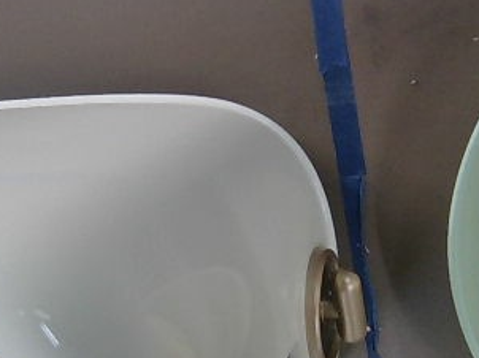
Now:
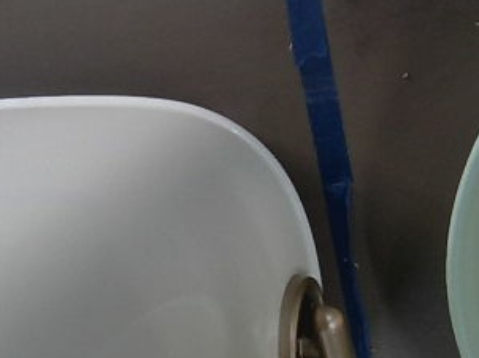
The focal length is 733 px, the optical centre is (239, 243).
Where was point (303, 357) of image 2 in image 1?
[324, 317]
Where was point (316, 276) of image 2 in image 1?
[334, 249]
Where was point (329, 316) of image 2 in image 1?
[347, 278]
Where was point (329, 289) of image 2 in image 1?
[344, 264]
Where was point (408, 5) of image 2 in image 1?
[417, 23]
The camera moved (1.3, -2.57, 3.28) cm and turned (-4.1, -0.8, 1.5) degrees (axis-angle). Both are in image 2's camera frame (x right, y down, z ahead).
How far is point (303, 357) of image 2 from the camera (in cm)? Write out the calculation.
In image 1: (324, 317)
Lens distortion: small
Corrected for the turn = (324, 317) rotated by (4.1, 0.8, -1.5) degrees = (335, 262)
Shift in y = 262 - 357 = -95 px
Pixels from centre = 262 - 243 = 19 px
Depth = (focal length * move down - pixels from centre * move ahead) / shift = (733 * (-2.57) - 19 * 3.28) / (-95) = (-1883.81 - 62.32) / (-95) = -1946.13 / (-95) = 20.5 cm
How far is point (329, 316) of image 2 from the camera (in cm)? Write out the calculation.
In image 1: (347, 278)
Lens distortion: small
Corrected for the turn = (347, 278) rotated by (4.1, 0.8, -1.5) degrees = (358, 223)
Shift in y = 223 - 316 = -93 px
Pixels from centre = 223 - 243 = -20 px
Depth = (focal length * move down - pixels from centre * move ahead) / shift = (733 * (-2.57) - (-20) * 3.28) / (-93) = (-1883.81 - (-65.6)) / (-93) = -1818.21 / (-93) = 19.6 cm
